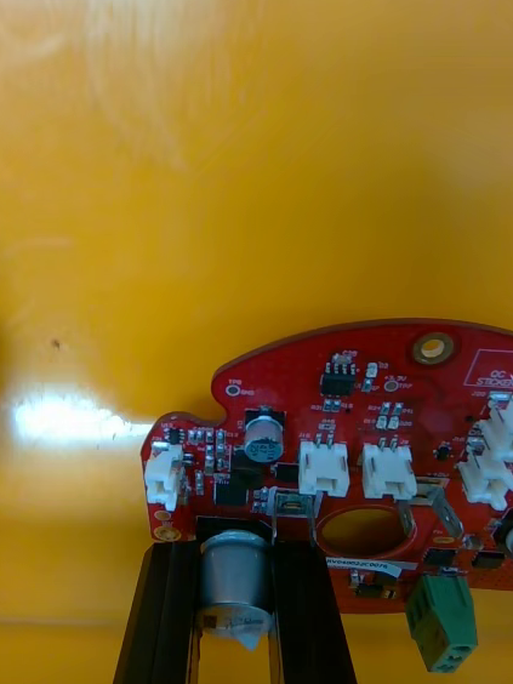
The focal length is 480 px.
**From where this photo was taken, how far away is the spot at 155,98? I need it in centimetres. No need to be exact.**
7

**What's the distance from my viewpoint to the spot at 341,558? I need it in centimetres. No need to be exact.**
10

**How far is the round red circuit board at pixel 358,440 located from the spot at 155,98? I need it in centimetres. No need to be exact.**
7

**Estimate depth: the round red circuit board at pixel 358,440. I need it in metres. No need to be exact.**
0.09

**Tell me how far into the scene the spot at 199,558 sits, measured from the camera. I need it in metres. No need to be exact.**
0.10

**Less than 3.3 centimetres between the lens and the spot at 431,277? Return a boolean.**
False

